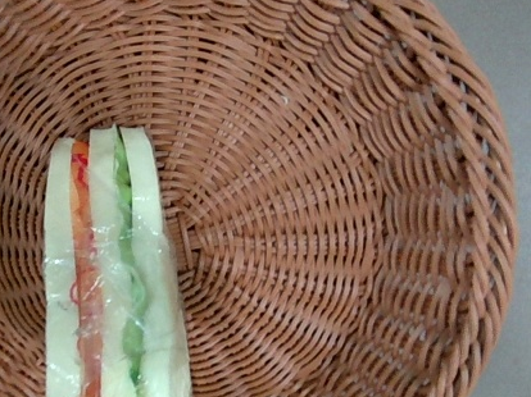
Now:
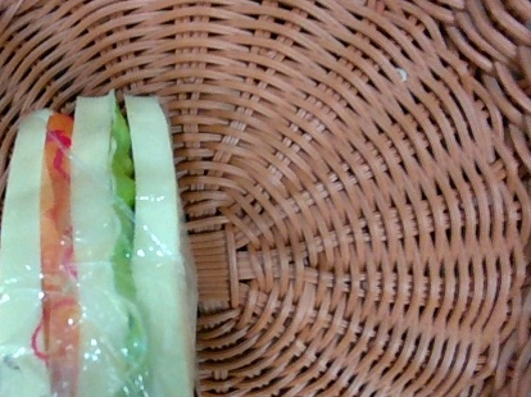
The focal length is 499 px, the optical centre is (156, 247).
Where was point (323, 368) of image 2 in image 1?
[255, 304]
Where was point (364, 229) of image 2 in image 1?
[271, 207]
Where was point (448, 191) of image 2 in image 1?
[324, 175]
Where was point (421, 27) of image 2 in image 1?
[295, 66]
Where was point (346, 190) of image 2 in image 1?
[256, 181]
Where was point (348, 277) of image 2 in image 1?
[263, 240]
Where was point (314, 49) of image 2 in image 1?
[225, 88]
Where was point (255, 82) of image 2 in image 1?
[187, 114]
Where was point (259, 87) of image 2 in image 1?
[190, 117]
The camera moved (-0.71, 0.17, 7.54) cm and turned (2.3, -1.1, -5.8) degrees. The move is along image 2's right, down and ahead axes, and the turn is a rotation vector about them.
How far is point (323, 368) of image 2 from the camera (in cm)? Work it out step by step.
In image 1: (255, 304)
Lens distortion: small
Corrected for the turn = (255, 304) rotated by (-2.3, 1.1, 5.8) degrees = (258, 335)
Shift in x = 258 − 323 = -65 px
Pixels from centre = 258 − 156 = 102 px
Depth = (focal length × move right − pixels from centre × move ahead) / shift = (499 × (-0.71) − 102 × 7.54) / (-65) = (-354.29 − 769.08) / (-65) = -1123.37 / (-65) = 17.3 cm
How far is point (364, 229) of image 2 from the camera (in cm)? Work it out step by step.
In image 1: (271, 207)
Lens distortion: small
Corrected for the turn = (271, 207) rotated by (-2.3, 1.1, 5.8) degrees = (283, 239)
Shift in x = 283 − 364 = -81 px
Pixels from centre = 283 − 156 = 127 px
Depth = (focal length × move right − pixels from centre × move ahead) / shift = (499 × (-0.71) − 127 × 7.54) / (-81) = (-354.29 − 957.58) / (-81) = -1311.87 / (-81) = 16.2 cm
